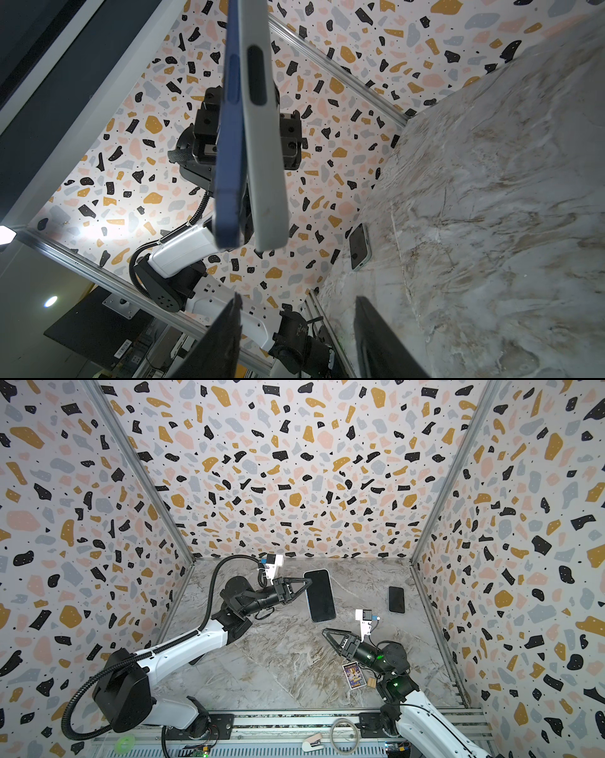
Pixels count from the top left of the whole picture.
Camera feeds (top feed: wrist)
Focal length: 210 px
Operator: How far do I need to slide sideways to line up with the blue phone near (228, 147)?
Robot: Close to 22 millimeters to the left.
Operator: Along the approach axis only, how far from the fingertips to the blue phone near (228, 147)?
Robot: Roughly 6 millimeters.
